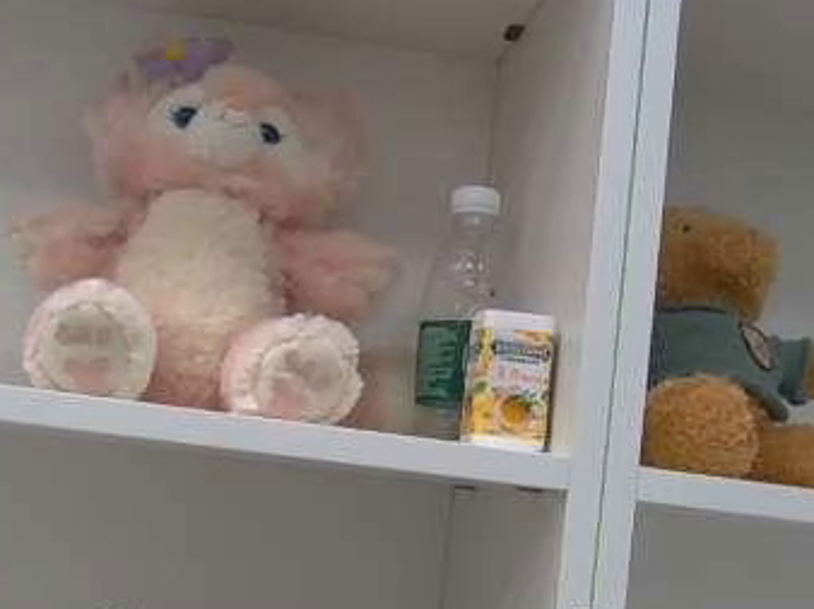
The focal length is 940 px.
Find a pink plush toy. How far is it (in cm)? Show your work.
Pixel: (205, 292)
Opposite edges: (67, 206), (382, 246)
Size in the image = sqrt((382 - 67)**2 + (246 - 206)**2) = 318 px
Physical size ~ 20.2 cm
Distance = focal length * physical size / size in the image = 940 * 20.2 / 318 = 59.7 cm
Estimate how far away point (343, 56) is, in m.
0.741
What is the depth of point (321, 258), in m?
0.611
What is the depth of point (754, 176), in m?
0.773
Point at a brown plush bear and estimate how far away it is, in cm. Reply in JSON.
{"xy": [702, 285], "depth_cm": 65.9}
